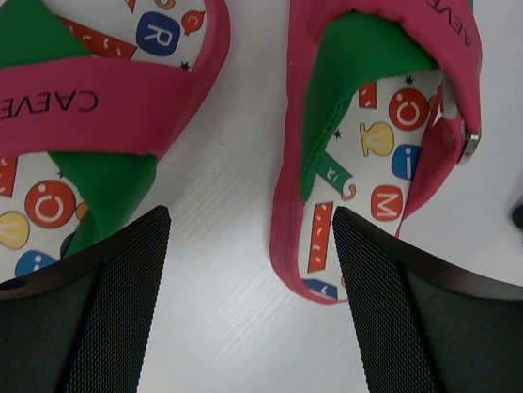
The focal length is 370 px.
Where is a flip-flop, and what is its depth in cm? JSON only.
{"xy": [384, 54], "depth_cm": 15.8}
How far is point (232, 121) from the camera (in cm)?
23.9
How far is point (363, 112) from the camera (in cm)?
21.7
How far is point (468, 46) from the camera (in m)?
0.161
